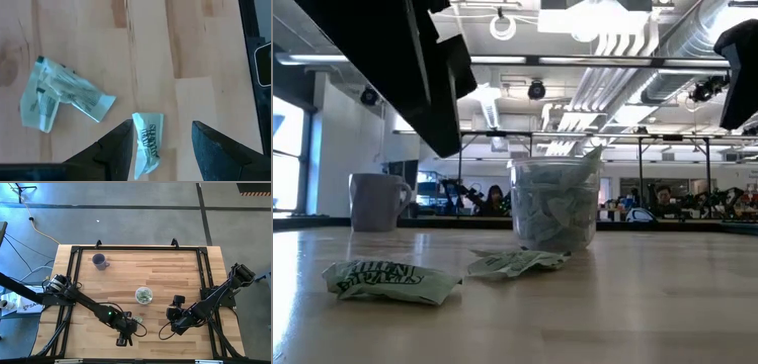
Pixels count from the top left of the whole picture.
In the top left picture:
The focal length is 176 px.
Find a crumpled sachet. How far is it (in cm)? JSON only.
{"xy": [147, 143], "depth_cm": 16.3}
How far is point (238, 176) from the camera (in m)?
0.062
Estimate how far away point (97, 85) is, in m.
0.168
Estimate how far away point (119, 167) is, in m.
0.071
